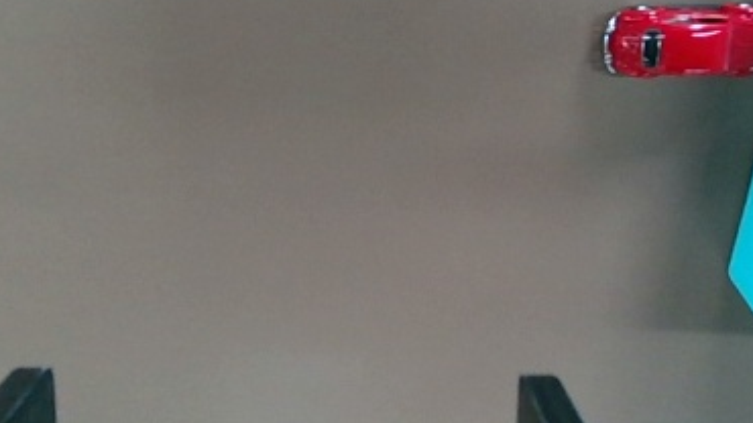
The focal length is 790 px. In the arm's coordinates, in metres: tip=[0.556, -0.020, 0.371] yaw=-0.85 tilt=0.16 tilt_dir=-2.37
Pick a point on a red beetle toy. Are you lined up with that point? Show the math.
Red beetle toy: at (650, 39)
Going straight down, the gripper lands at: (318, 39)
Offset right in the image ≈ 0.215 m
Offset up in the image ≈ 0.001 m
Image right, in the arm's axes = (cos(yaw), sin(yaw)) = (cos(-0.85), sin(-0.85)) = (0.660, -0.751)
Image up, in the arm's axes = (-sin(yaw), cos(yaw)) = (0.751, 0.660)
Move = offset right × image right + offset up × image up = 0.215 × (0.660, -0.751) + 0.001 × (0.751, 0.660) = (0.143, -0.161) m
New position = tip + move = (0.556, -0.020) + (0.143, -0.161) = (0.699, -0.181) m
Distance to move = √(0.143² + (-0.161)²) = 0.215 m
Lined up (within 0.02 m)? 0.215 ≥ 0.02, so no
